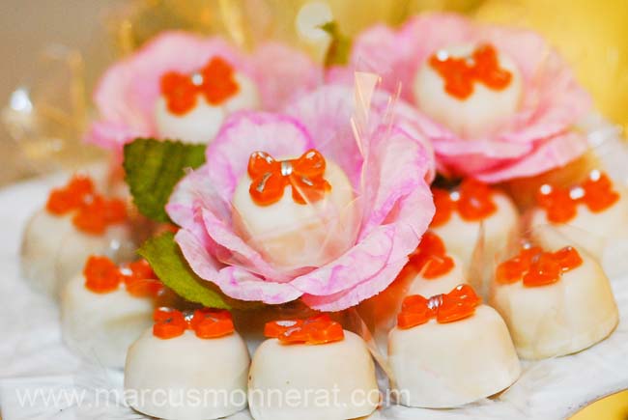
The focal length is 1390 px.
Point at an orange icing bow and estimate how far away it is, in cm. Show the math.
Position in the image: (538, 266)
Edge pixels: (496, 274), (582, 259)
Size in pixels = sqrt((582 - 496)^2 + (274 - 259)^2) = 87 px
Real size: about 2.1 cm
Distance = focal length * real size / size in pixels = 1390 * 2.1 / 87 = 33.6 cm
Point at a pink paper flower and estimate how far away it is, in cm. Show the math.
Position in the image: (369, 177)
Edge pixels: (176, 238), (433, 163)
Size in pixels = sqrt((433 - 176)^2 + (238 - 163)^2) = 268 px
Real size: about 6.5 cm
Distance = focal length * real size / size in pixels = 1390 * 6.5 / 268 = 33.7 cm
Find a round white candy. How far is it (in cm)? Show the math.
Position in the image: (453, 360)
Edge pixels: (393, 372), (514, 349)
Size in pixels = sqrt((514 - 393)^2 + (372 - 349)^2) = 123 px
Real size: about 2.9 cm
Distance = focal length * real size / size in pixels = 1390 * 2.9 / 123 = 32.8 cm
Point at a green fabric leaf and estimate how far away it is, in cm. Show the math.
Position in the image: (179, 272)
Edge pixels: (147, 240), (229, 308)
Size in pixels = sqrt((229 - 147)^2 + (308 - 240)^2) = 107 px
Real size: about 2.6 cm
Distance = focal length * real size / size in pixels = 1390 * 2.6 / 107 = 33.8 cm
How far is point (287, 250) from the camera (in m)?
0.330
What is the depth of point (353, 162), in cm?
35.3
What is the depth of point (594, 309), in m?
0.336
